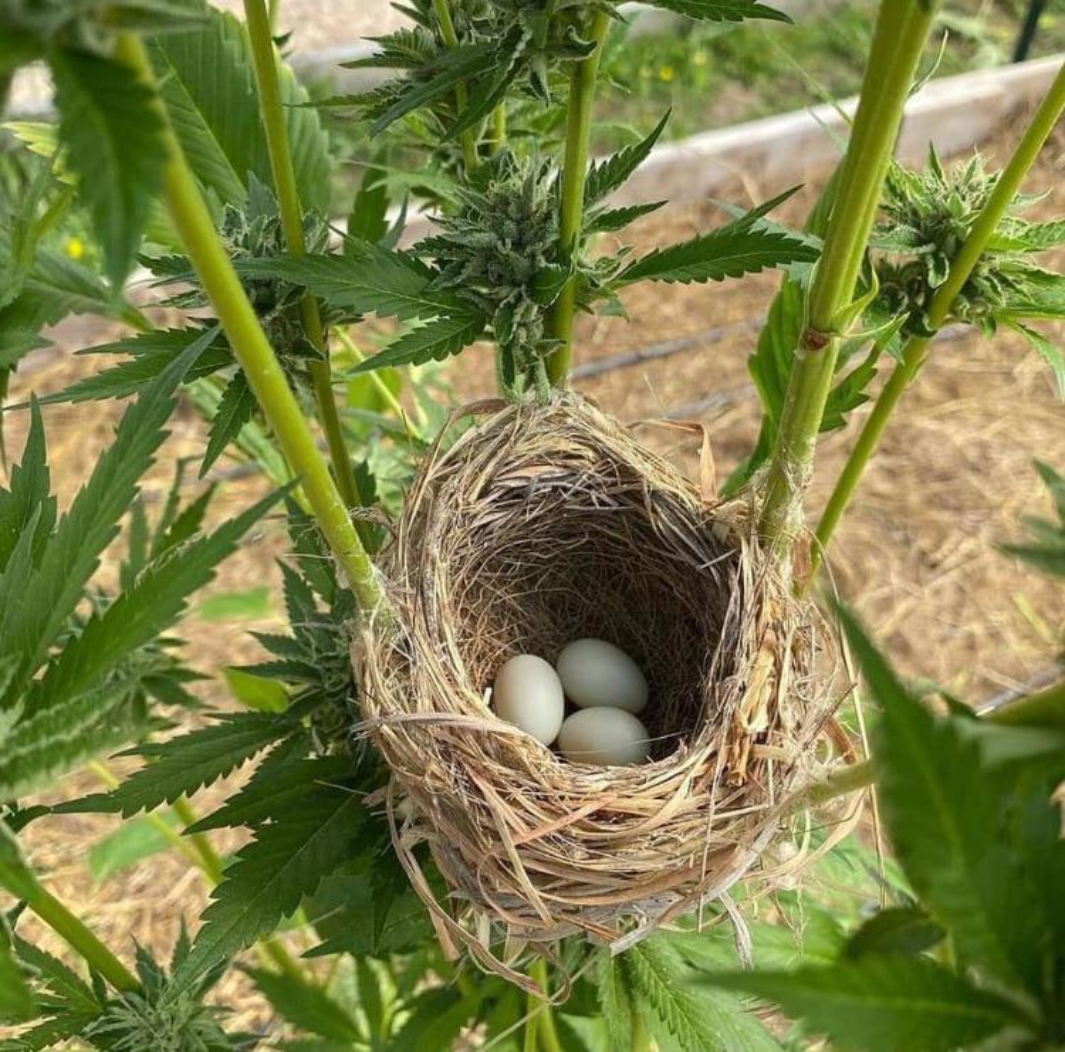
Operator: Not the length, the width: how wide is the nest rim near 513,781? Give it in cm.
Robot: 7.8 cm
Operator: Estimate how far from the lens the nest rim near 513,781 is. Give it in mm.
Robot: 270 mm
